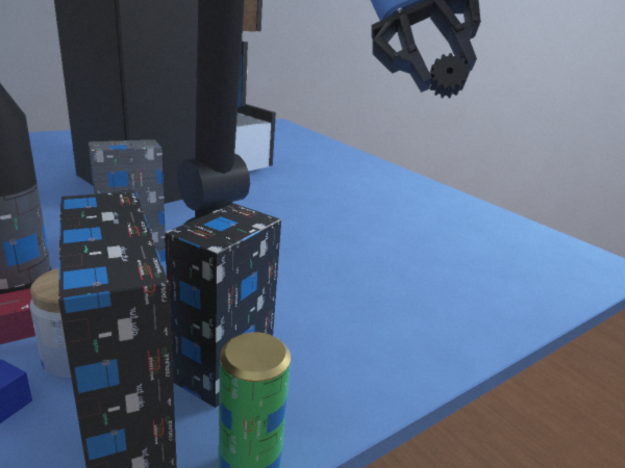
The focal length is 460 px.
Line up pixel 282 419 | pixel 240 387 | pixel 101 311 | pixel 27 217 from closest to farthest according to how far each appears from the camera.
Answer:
pixel 101 311 → pixel 240 387 → pixel 282 419 → pixel 27 217

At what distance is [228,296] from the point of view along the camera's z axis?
424mm

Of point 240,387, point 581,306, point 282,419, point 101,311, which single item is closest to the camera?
point 101,311

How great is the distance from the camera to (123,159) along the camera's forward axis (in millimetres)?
620

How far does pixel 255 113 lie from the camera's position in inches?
43.93

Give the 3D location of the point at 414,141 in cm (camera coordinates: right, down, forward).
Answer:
(59.5, -54.1, 273.5)

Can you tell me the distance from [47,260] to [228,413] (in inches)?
14.71

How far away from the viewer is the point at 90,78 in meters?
0.84

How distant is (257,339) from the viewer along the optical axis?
359 millimetres

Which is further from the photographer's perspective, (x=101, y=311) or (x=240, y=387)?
(x=240, y=387)

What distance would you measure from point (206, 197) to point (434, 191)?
642 millimetres

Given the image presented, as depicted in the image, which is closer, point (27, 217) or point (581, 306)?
point (27, 217)

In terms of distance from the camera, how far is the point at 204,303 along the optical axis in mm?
418

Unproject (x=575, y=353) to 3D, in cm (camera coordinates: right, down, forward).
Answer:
(108.4, 49.2, 193.6)

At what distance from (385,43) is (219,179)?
362 mm

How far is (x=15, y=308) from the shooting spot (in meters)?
0.51

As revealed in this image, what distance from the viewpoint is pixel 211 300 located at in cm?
41.1

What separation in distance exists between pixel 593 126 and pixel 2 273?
2.76 metres

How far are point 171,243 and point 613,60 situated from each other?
105.61 inches

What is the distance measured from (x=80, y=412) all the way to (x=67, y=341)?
52 millimetres

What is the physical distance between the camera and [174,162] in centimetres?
89.7

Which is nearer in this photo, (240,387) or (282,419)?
(240,387)

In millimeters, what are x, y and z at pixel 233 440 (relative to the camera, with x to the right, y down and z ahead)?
(-60, 158, 353)
